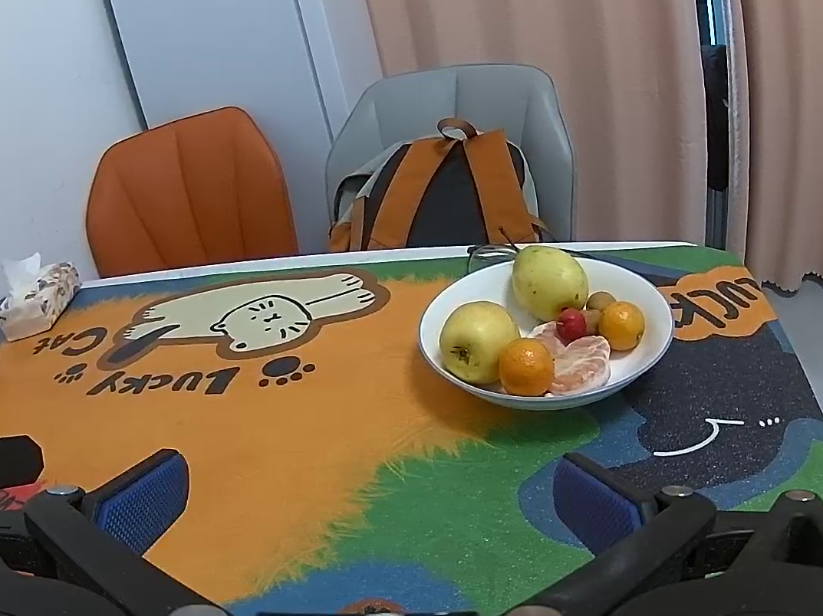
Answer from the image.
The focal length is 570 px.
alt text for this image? A bowl of mixed fruit on a colorful cartoon-cat tablecloth, with gripper fingers in the foreground.
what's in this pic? Two blue-padded grippers face a table with a patterned cloth, a white bowl of fruit and a tissue pack, with an orange chair, a grey chair holding a backpack, and pinkish curtains behind.
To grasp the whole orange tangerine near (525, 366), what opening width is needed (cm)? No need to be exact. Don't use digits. Four centimetres.
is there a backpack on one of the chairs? Yes, on the grey chair.
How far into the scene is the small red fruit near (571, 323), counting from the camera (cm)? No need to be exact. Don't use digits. Forty-three centimetres.
